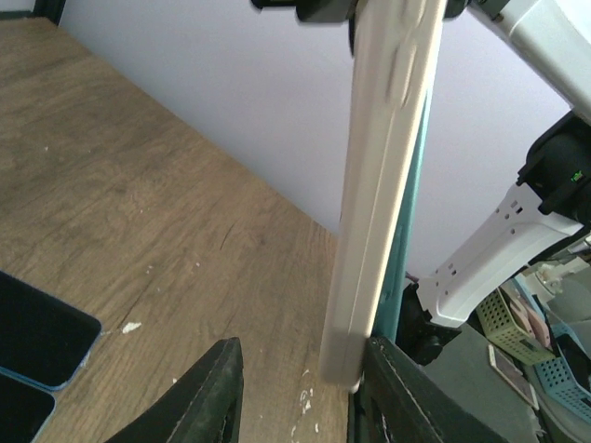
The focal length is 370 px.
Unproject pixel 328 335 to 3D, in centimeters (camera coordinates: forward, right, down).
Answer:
(9.1, 0.8, 2.9)

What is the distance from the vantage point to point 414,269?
85.2cm

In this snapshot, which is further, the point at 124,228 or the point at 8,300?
the point at 124,228

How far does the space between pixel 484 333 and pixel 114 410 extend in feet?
2.878

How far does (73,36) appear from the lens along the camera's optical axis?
2.245 feet

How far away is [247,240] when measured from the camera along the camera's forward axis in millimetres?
570

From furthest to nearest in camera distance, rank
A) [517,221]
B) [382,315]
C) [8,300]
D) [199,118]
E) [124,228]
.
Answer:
1. [199,118]
2. [124,228]
3. [517,221]
4. [8,300]
5. [382,315]

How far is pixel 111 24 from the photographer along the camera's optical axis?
671mm

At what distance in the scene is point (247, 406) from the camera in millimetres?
388

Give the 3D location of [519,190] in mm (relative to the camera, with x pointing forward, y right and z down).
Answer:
(385, 240, -33)

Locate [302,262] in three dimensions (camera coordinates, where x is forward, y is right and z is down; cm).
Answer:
(62.3, 1.3, 7.1)

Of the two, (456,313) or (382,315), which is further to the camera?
(456,313)

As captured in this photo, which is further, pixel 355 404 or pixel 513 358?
pixel 513 358

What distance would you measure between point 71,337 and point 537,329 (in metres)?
0.967

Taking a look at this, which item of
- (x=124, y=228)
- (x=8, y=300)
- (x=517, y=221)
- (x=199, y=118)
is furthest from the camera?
(x=199, y=118)

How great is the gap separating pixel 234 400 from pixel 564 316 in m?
1.612

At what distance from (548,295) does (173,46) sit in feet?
4.712

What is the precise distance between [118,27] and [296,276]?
0.559 meters

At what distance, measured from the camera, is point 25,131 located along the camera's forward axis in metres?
0.444

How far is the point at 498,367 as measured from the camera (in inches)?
32.17

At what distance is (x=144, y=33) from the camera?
670 millimetres

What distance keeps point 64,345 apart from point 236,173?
0.425 meters

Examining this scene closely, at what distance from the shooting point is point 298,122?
0.709 m
